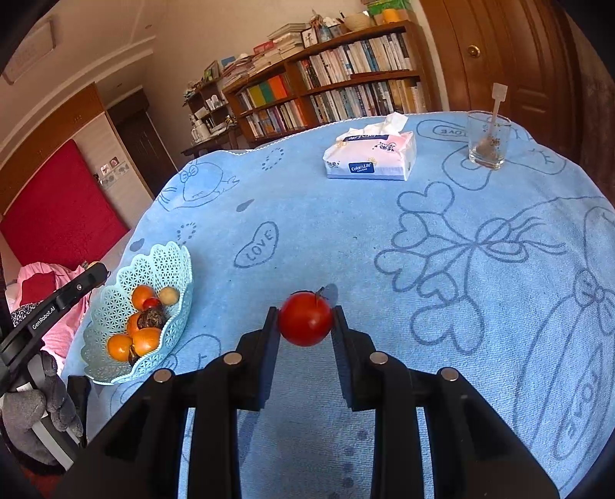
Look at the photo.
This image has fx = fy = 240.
In camera coordinates, the cloth at 461,306 has a depth of 16 cm.
The distance from the camera to the red fruit at 305,323 comes out to 11 cm.
The straight-line distance between the spot at 471,124 and the red fruit at 305,323 is 35 cm.
Between the spot at 506,227 and the spot at 354,58, the greater distance from the camera belongs to the spot at 354,58.
